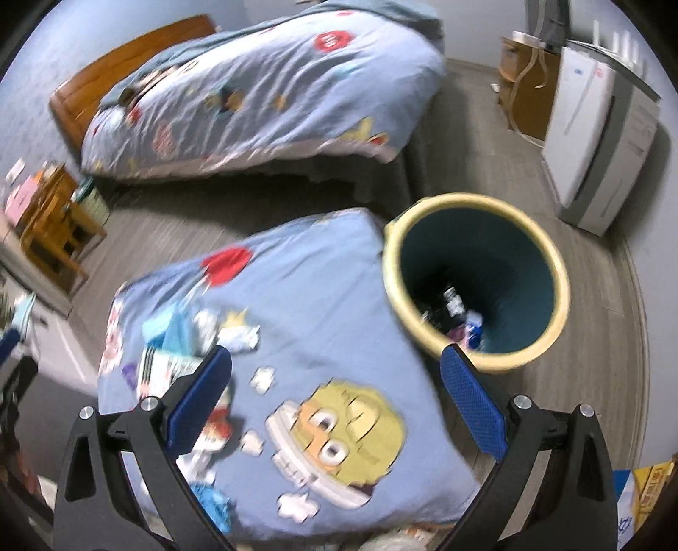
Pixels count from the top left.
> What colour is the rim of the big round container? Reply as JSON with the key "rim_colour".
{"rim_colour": "yellow"}
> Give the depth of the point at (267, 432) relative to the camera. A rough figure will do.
About 247 mm.
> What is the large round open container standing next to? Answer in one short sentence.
It is standing next to a blue cloth with cartoon prints.
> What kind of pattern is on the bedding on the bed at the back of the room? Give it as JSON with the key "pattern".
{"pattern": "colourful cartoon-like prints"}
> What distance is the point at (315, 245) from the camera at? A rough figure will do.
371 mm or so.
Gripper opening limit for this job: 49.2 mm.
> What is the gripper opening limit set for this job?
49.2 mm
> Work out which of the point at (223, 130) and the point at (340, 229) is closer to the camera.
The nearer one is the point at (340, 229).
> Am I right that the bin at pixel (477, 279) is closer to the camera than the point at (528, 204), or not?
Yes
